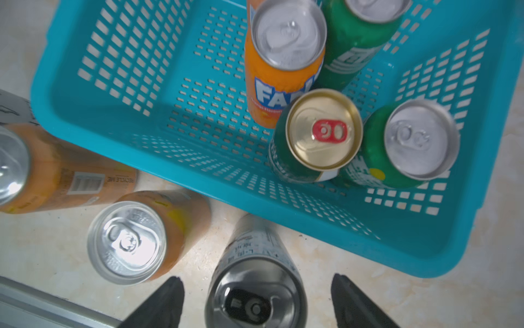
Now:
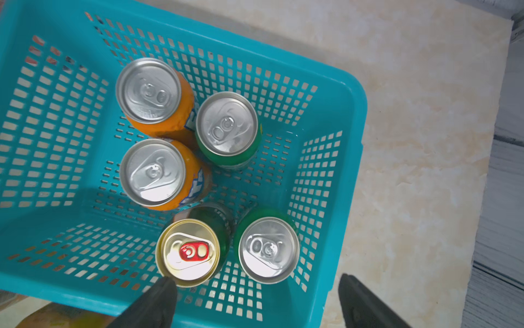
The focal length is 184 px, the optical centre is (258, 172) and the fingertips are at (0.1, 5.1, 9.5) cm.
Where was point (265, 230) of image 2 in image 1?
[413, 117]
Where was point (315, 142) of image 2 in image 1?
[429, 63]
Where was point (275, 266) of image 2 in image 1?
[427, 161]
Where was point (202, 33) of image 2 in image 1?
out of view
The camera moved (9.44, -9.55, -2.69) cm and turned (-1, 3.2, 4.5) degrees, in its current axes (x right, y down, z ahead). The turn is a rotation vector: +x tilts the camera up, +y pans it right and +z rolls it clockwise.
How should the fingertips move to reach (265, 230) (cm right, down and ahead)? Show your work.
Match in image 1: (413, 117)
Lens distortion: small
With the camera's turn undone = (413, 117) rotated by (1, -3.2, -4.5) degrees = (392, 105)
Parallax in x = 392 − 265 = 127 px
Pixels from centre = 392 − 258 = 134 px
Depth = (focal length × move right − pixels from centre × move ahead) ÷ parallax = (184 × 9.44 − 134 × (-2.69)) ÷ 127 = (1736.96 − (-360.46)) ÷ 127 = 2097.42 ÷ 127 = 16.5 cm
Right of the camera ≈ 0.6 cm
Down from the camera ≈ 4.9 cm
From the fingertips = (right, down, depth) − fingertips = (0.6, 4.9, 16.5) − (0.1, 5.1, 9.5) = (0.5, -0.2, 7.0) cm
If I closed now, would that point be between the fingertips? no
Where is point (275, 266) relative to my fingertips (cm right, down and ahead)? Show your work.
Match in image 1: (427, 161)
Lens distortion: small
With the camera's turn undone = (427, 161) rotated by (1, -3.2, -4.5) degrees = (408, 146)
Parallax in x = 408 − 275 = 133 px
Pixels from centre = 408 − 258 = 150 px
Depth = (focal length × move right − pixels from centre × move ahead) ÷ parallax = (184 × 9.44 − 150 × (-2.69)) ÷ 133 = (1736.96 − (-403.5)) ÷ 133 = 2140.46 ÷ 133 = 16.1 cm
Right of the camera ≈ 1.5 cm
Down from the camera ≈ 7.7 cm
From the fingertips = (right, down, depth) − fingertips = (1.5, 7.7, 16.1) − (0.1, 5.1, 9.5) = (1.4, 2.6, 6.6) cm
If I closed now, would that point be between the fingertips? no
